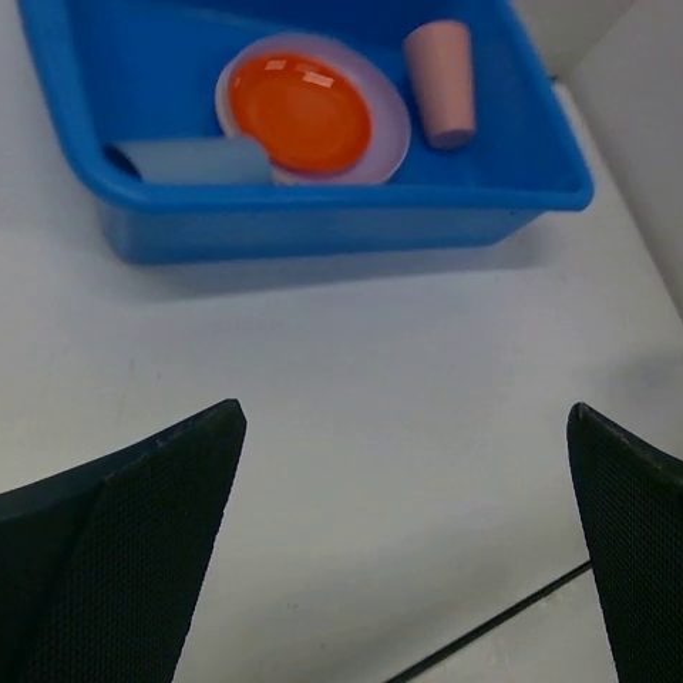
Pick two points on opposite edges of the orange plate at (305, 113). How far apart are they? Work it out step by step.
Physical size ≈ 14.9 cm
Edge pixels: (247, 61), (356, 161)
Size in pixels = √((356 - 247)² + (161 - 61)²) = 148 px
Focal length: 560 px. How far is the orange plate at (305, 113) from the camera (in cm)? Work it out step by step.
Distance from the camera = focal length × physical size / size in pixels = 560 × 14.9 / 148 = 56.4 cm
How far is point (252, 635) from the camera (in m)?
0.415
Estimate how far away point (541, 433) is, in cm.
64.0
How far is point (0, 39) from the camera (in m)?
0.491
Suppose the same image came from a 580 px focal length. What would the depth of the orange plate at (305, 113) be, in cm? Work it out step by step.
Distance from the camera = focal length × physical size / size in pixels = 580 × 14.9 / 148 = 58.4 cm
